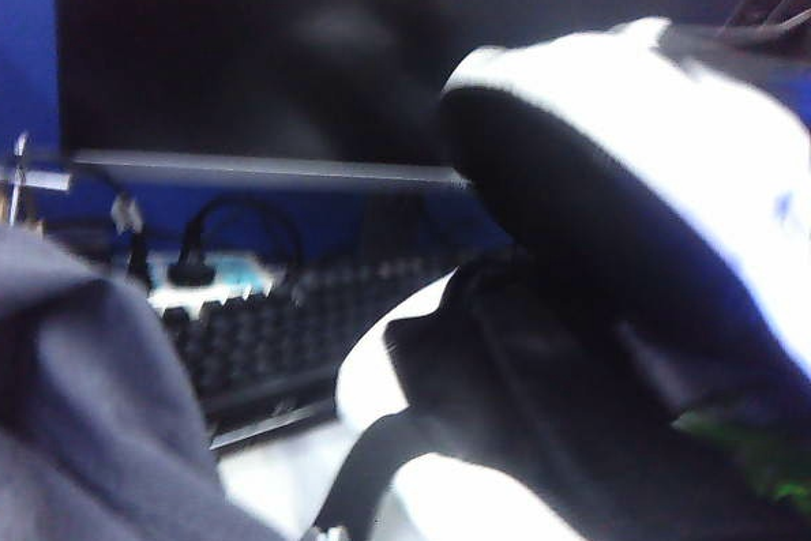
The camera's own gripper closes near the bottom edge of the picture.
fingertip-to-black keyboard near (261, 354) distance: 333 mm
